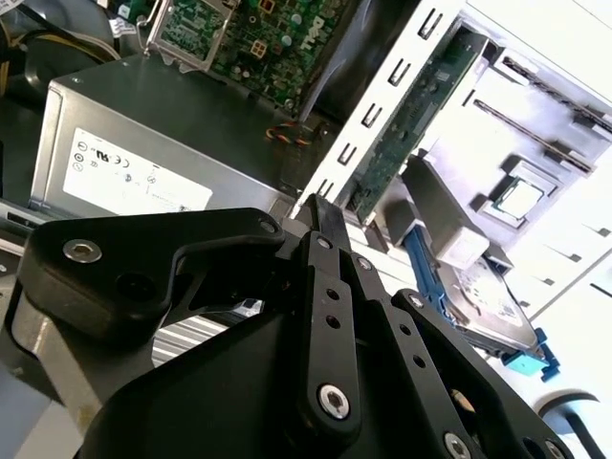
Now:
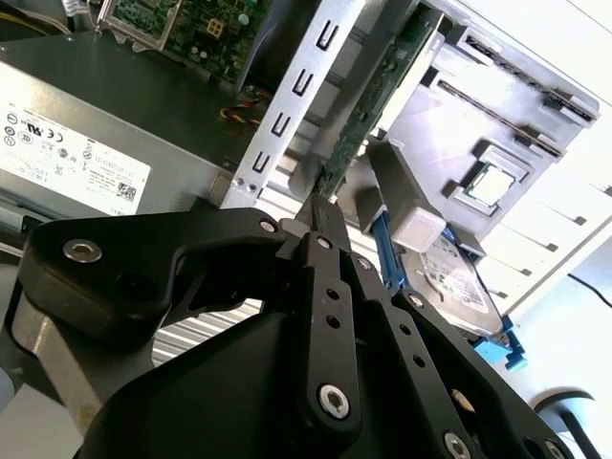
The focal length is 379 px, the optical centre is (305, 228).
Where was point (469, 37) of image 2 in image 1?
[507, 58]
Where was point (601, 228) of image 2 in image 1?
out of view
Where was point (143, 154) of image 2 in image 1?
[204, 178]
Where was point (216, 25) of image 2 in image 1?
[260, 46]
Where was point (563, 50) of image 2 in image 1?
[595, 69]
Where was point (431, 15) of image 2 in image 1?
[473, 39]
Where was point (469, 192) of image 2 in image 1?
[497, 206]
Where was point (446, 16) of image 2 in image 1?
[490, 41]
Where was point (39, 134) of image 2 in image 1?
[107, 160]
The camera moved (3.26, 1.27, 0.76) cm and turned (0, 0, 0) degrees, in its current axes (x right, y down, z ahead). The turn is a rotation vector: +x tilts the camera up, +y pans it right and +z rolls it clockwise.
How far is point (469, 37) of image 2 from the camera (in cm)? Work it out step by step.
In image 1: (507, 58)
Lens distortion: small
With the camera's turn undone = (507, 58) rotated by (0, 0, 0) degrees = (507, 58)
Disparity in x = 507 - 469 = 38 px
Pixels from centre = 507 - 305 = 202 px
Depth = (focal length × move right - pixels from centre × move ahead) / disparity = (379 × 3.26 - 202 × 0.76) / 38 = (1235.54 - 153.52) / 38 = 1082.02 / 38 = 28.5 cm
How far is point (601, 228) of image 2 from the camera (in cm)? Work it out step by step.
In image 1: out of view, so can't triangulate
Estimated depth ≈ 40.9 cm
